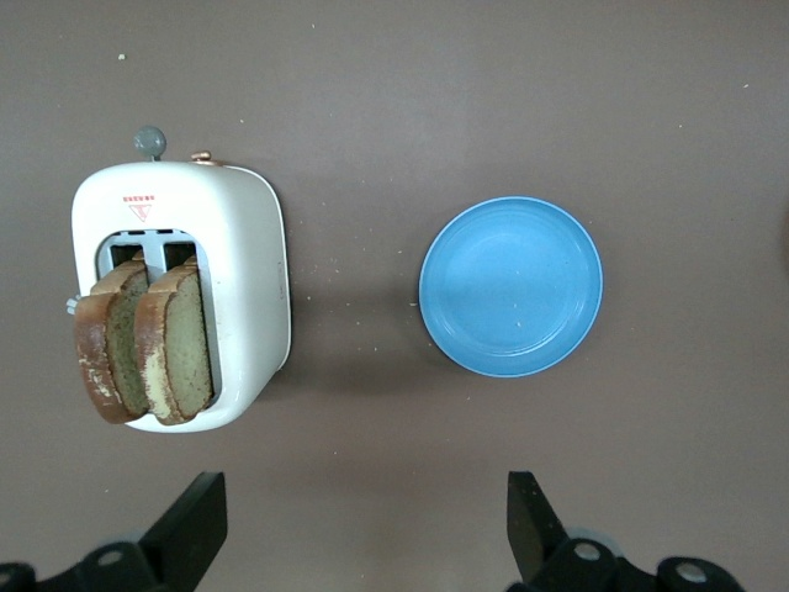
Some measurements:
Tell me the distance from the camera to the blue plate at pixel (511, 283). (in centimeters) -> 53.1 centimeters.
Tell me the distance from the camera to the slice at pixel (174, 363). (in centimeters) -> 32.8 centimeters.
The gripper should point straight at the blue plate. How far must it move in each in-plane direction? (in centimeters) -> Right 13.5 centimeters, up 5.0 centimeters.
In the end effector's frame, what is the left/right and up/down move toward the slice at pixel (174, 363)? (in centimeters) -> Left 14.5 centimeters, up 0.5 centimeters.
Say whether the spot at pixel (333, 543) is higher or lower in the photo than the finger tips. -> Lower.
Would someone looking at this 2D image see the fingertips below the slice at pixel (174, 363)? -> Yes.
